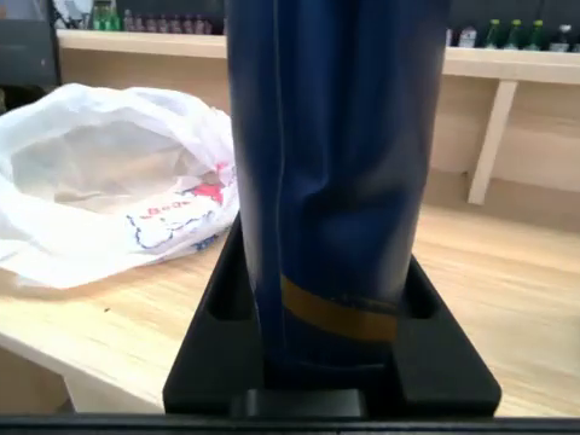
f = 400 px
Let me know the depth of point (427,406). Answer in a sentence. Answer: The depth of point (427,406) is 6.3 centimeters.
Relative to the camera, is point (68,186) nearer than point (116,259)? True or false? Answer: False
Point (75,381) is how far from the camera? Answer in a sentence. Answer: In camera coordinates, point (75,381) has a depth of 28.8 centimeters.
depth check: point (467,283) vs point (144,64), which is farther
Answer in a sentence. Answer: Between point (467,283) and point (144,64), the more distant from the lens is point (144,64).
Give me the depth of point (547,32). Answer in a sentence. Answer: Point (547,32) sits 160.1 centimeters from the camera.
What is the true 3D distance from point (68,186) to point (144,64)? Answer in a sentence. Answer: The vector from point (68,186) to point (144,64) has a length of 32.8 centimeters.
